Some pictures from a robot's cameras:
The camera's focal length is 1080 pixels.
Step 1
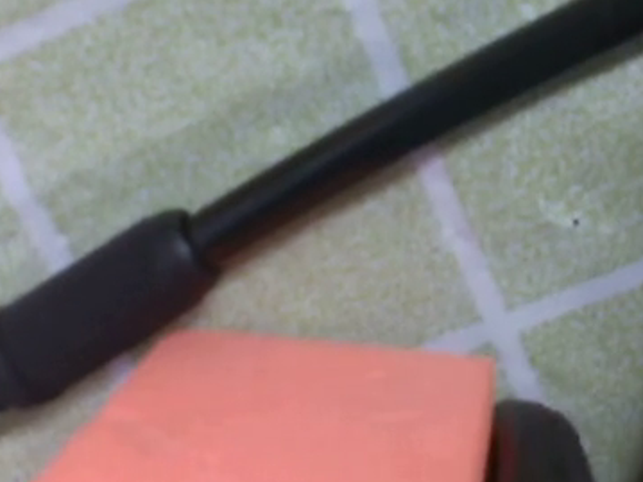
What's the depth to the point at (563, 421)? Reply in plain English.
It's 10.9cm away.

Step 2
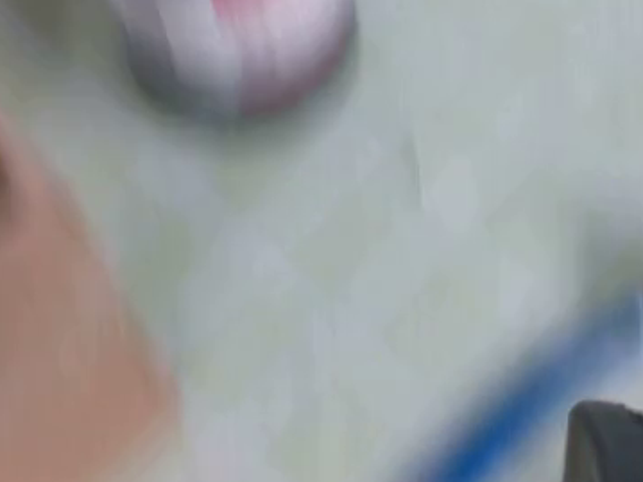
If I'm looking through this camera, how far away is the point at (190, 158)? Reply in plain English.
Approximately 38.4cm.

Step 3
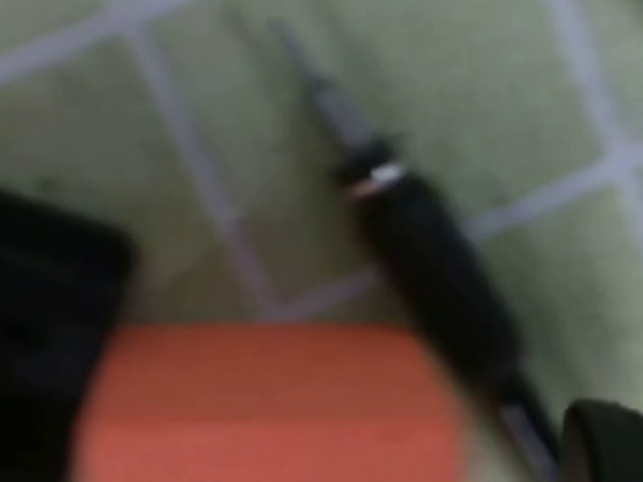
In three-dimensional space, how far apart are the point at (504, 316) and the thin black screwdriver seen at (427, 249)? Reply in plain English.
It comes to 1.3cm.

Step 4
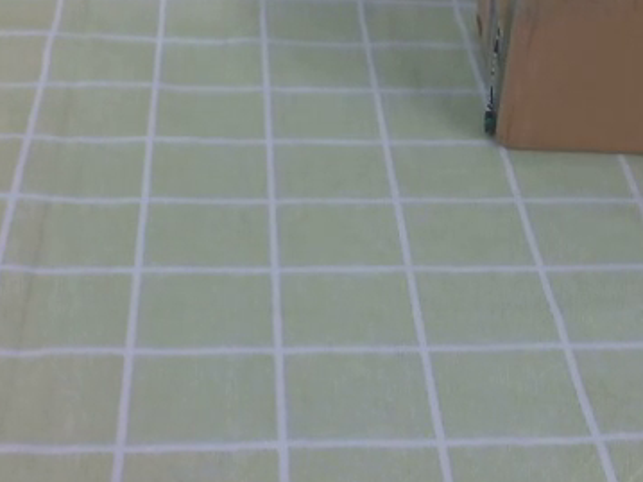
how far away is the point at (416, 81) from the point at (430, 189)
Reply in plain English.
That's roughly 7.6cm.

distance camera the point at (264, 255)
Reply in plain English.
Approximately 39.6cm.

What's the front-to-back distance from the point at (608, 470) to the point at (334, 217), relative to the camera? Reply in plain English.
That's about 8.4cm.

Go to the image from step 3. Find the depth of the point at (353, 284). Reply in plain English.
13.3cm, roughly.

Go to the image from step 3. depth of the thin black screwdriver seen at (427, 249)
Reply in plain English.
12.3cm.

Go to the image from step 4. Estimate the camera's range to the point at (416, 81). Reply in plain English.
About 48.7cm from the camera.

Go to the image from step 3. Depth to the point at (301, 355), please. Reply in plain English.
Looks like 12.0cm.

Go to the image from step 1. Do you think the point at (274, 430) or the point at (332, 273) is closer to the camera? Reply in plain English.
The point at (274, 430), by the look of it.

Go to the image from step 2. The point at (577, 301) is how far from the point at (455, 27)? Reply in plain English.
My estimate is 11.3cm.

